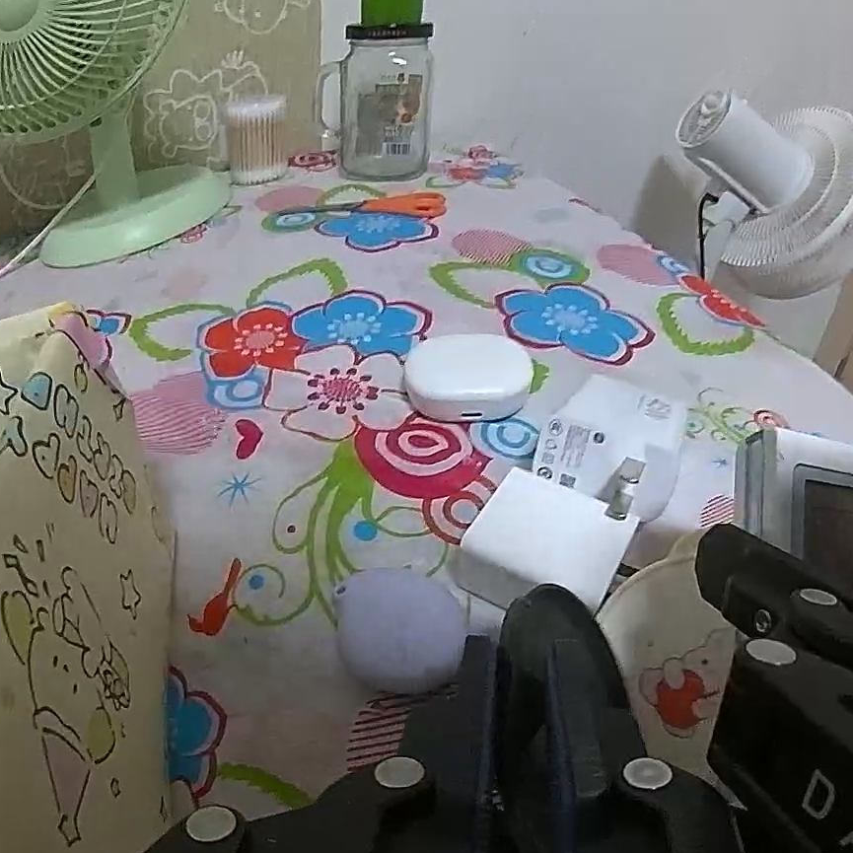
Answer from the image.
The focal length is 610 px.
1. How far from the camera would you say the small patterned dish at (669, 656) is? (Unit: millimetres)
I'd estimate 164 millimetres.
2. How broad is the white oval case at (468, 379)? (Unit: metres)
About 0.054 metres.
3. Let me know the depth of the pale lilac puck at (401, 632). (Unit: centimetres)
16.9 centimetres from the camera.
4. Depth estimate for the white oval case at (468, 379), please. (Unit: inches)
The camera is 9.6 inches from the white oval case at (468, 379).
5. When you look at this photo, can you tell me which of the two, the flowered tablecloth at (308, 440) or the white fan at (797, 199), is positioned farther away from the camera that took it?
The white fan is further.
